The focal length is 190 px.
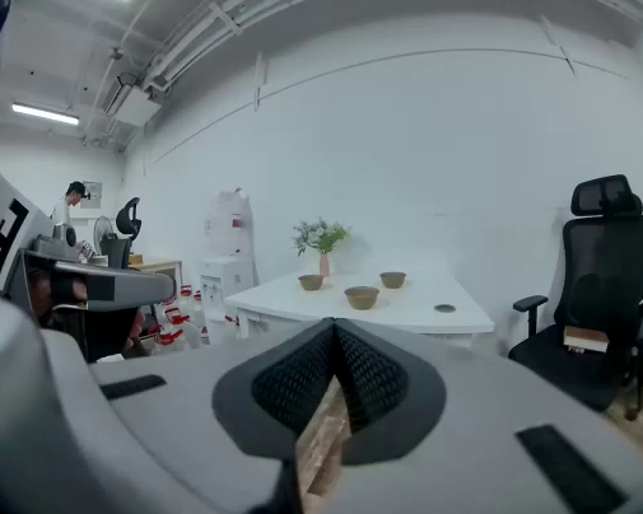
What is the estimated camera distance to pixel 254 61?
129.8cm

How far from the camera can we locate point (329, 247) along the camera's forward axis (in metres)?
1.051

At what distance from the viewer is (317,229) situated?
3.145ft

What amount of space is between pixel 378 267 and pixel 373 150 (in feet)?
2.262

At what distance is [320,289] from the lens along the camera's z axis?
2.802ft

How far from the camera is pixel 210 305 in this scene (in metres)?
1.313

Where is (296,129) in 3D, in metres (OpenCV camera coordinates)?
(-0.196, -0.904, 1.184)

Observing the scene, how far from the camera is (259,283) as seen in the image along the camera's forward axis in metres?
1.482

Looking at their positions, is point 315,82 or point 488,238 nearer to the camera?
point 488,238

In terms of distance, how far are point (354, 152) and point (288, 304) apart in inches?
36.60

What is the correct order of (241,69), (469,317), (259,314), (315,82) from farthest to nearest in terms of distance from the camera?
(241,69) → (315,82) → (259,314) → (469,317)

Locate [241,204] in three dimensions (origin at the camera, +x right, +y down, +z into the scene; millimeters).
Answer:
(-626, -395, 1398)

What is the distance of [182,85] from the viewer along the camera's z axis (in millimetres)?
1885

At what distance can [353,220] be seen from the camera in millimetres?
1101

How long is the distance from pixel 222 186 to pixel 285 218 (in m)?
0.795

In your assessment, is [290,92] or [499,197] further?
[290,92]

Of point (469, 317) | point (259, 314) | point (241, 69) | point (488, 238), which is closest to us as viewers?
point (469, 317)

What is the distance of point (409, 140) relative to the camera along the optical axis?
0.890 metres

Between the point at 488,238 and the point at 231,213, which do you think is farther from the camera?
the point at 231,213

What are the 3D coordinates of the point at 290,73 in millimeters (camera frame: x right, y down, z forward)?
(-283, -1482, 1144)

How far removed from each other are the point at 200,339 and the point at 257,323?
90.4cm

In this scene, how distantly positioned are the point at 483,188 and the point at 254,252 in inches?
61.83

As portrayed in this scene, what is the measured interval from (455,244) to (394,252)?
0.333 m
